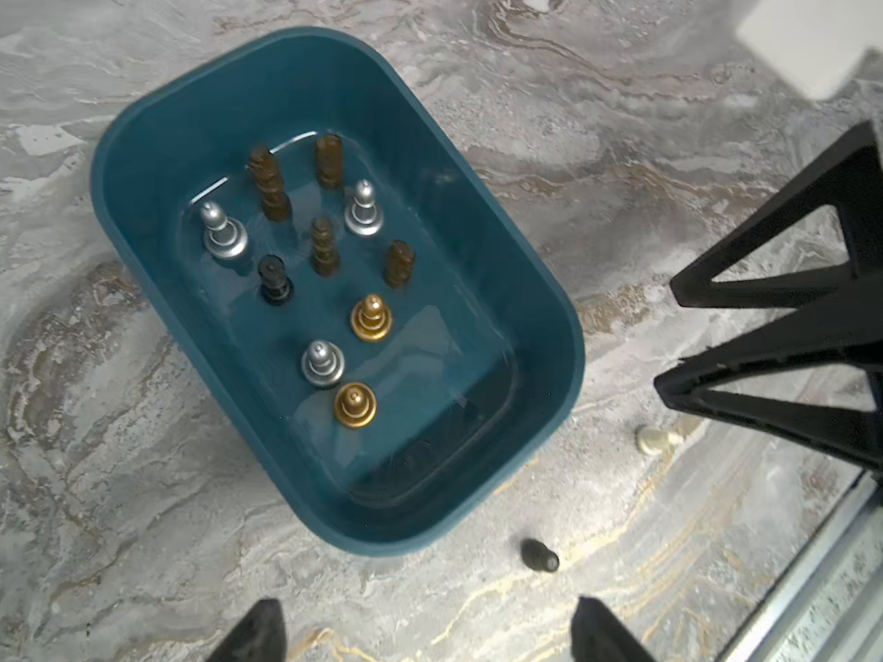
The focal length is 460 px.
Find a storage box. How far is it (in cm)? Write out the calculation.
Position in the image: (426, 533)
Opposite edges: (203, 379), (481, 181)
Apparent span = sqrt((481 - 203)^2 + (379 - 181)^2) = 341 px
Actual span ≈ 16.2 cm
Depth = focal length * actual span / apparent span = 460 * 16.2 / 341 = 21.9 cm
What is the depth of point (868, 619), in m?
0.29
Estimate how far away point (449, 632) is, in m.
0.26
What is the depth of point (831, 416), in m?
0.16
